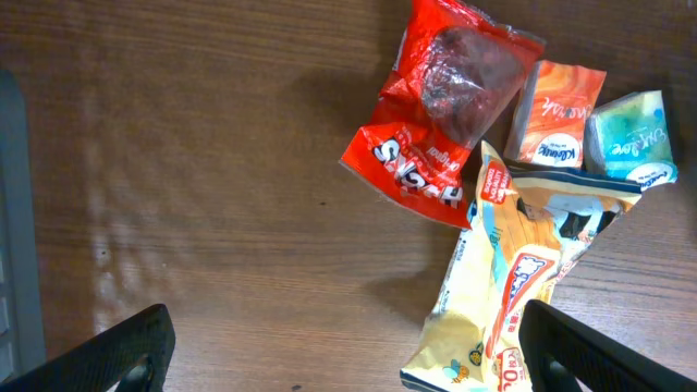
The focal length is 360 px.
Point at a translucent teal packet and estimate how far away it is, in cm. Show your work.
Pixel: (627, 145)
Edges: (617, 99), (634, 180)
Size in the image = sqrt((634 - 617)^2 + (180 - 99)^2) = 83 px
True size ≈ 6.4 cm
Depth = focal length * true size / size in the image = 360 * 6.4 / 83 = 27.8 cm
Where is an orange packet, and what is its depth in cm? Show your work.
Pixel: (560, 92)
Edges: (541, 163), (567, 65)
Size in the image = sqrt((567 - 541)^2 + (163 - 65)^2) = 101 px
True size ≈ 7.1 cm
Depth = focal length * true size / size in the image = 360 * 7.1 / 101 = 25.3 cm
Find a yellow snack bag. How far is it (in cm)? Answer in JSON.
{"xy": [540, 212], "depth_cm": 23.9}
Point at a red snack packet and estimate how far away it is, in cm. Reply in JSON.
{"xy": [465, 59], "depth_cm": 24.0}
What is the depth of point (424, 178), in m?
0.252
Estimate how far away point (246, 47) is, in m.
0.271
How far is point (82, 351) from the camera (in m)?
0.067
